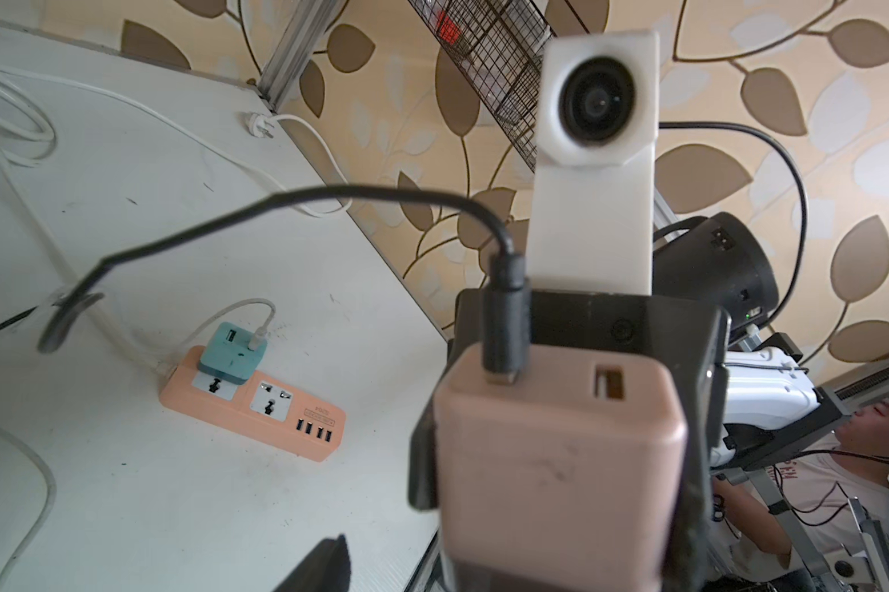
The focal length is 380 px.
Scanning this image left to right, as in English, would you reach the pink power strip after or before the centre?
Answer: before
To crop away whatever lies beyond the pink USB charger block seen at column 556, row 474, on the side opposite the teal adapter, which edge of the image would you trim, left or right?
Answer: right
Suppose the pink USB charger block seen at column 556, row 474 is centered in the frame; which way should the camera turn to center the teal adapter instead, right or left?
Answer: left
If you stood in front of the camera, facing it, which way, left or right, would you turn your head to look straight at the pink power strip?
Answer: right
